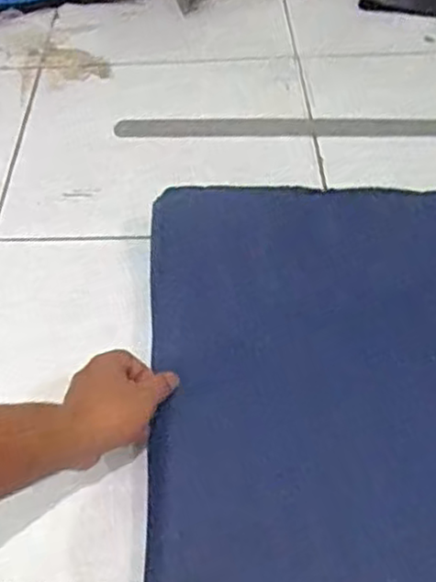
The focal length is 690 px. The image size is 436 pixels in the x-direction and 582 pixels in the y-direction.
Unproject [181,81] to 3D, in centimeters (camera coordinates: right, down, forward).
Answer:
(-5.7, -32.2, 105.9)

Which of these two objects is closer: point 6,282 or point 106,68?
point 6,282

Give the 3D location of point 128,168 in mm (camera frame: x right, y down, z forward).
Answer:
(-118, -160, 897)

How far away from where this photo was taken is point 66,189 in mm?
879

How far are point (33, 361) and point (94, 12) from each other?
2.564 feet

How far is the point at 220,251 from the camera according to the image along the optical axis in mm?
731

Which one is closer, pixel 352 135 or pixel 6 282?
pixel 6 282

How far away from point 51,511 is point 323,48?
32.84 inches

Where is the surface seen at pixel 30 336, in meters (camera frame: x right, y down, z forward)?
(-0.198, 0.049, 0.717)

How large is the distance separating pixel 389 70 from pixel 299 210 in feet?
1.457

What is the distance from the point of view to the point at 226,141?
0.933m

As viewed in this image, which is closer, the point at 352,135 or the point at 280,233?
the point at 280,233

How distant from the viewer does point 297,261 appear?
0.738 m

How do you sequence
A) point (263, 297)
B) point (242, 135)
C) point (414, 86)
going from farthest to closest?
point (414, 86) > point (242, 135) > point (263, 297)

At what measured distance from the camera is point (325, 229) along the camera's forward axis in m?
0.752

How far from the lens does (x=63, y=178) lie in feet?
2.950

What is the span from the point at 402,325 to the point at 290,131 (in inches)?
13.26

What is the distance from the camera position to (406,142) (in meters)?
0.941

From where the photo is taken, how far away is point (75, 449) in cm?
48.8

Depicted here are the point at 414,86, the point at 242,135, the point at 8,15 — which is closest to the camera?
the point at 242,135

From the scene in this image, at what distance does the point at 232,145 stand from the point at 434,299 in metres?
0.339

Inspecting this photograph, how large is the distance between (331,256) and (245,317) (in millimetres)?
114

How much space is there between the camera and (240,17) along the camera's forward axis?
1182mm
